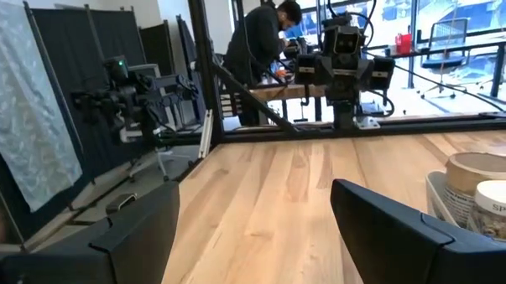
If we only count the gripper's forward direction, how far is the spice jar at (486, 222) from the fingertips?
Still 90 millimeters.

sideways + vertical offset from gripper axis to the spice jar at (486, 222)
Shift 193 millimeters right and 78 millimeters down.

